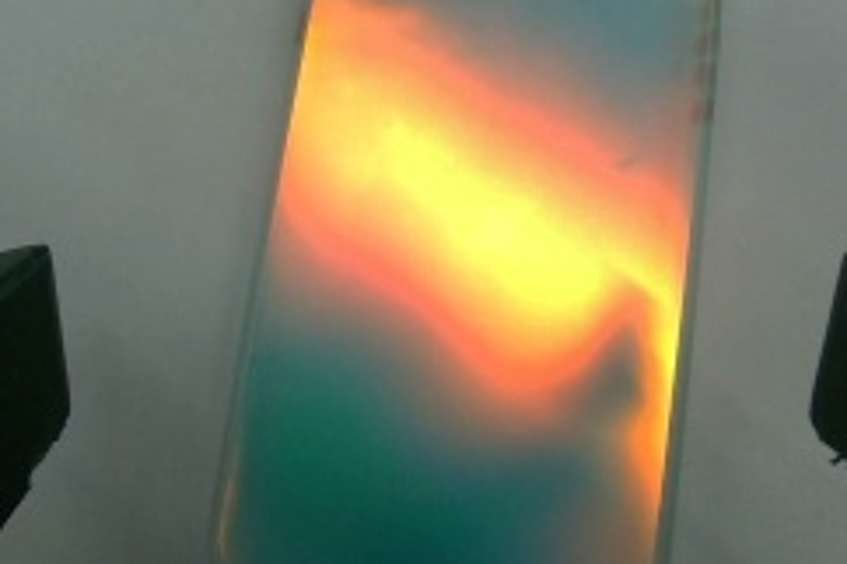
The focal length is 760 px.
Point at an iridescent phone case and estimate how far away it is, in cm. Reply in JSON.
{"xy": [484, 250], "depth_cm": 13.6}
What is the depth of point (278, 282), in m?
0.135
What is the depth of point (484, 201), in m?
0.137
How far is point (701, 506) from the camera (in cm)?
12.8
